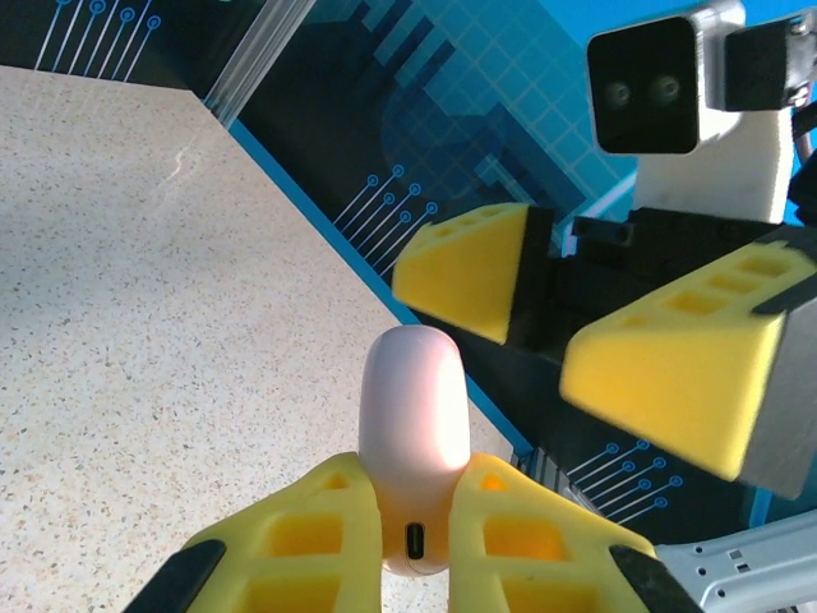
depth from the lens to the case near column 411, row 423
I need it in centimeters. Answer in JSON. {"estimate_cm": 8.2}
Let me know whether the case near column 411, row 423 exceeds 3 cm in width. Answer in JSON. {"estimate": false}
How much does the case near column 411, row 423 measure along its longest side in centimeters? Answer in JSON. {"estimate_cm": 4.4}
